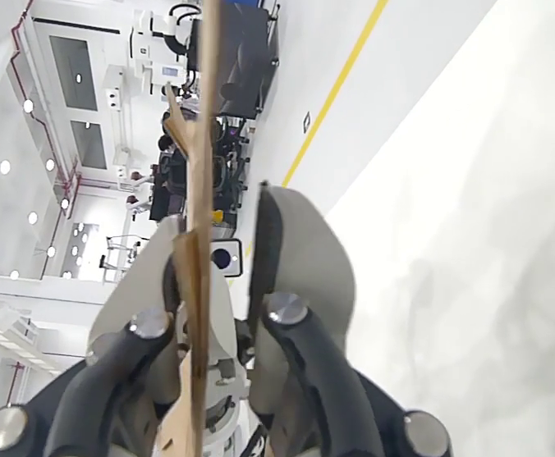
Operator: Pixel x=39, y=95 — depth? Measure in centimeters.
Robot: 644.7 centimeters, roughly.
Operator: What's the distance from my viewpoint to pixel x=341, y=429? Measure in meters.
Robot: Pixel x=341, y=429 sits about 0.068 meters away.
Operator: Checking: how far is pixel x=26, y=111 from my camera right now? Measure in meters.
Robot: That's 6.268 meters.
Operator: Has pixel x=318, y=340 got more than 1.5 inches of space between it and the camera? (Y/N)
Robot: Y
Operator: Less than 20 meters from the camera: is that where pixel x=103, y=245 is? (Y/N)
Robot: Y
